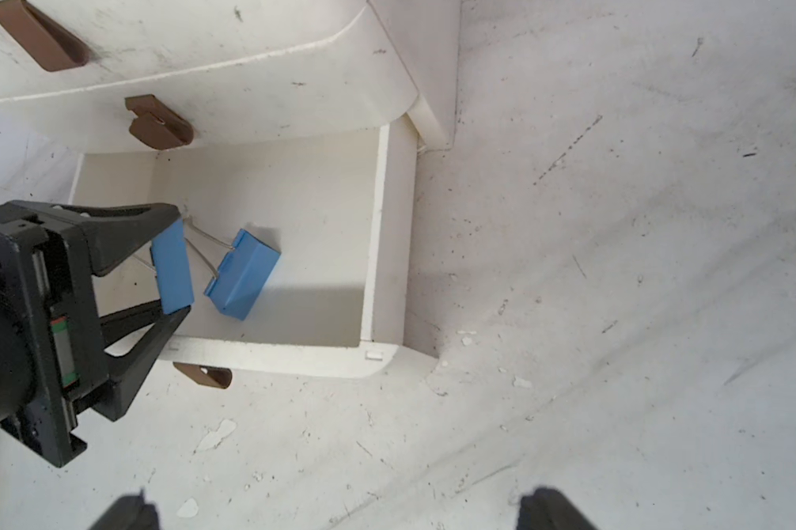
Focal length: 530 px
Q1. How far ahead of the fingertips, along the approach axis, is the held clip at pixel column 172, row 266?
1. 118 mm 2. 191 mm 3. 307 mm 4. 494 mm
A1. 2

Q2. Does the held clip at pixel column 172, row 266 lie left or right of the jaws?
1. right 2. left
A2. 2

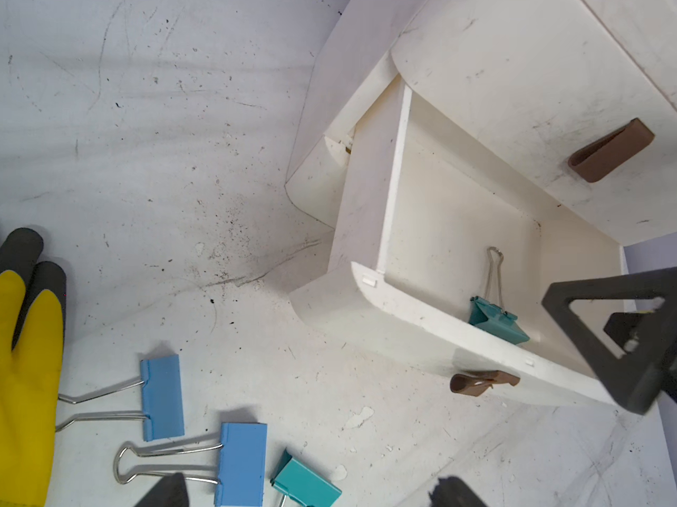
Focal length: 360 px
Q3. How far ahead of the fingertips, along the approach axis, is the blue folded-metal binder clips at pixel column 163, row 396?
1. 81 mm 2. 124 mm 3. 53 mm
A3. 2

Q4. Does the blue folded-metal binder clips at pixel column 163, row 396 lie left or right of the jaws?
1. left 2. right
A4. 1

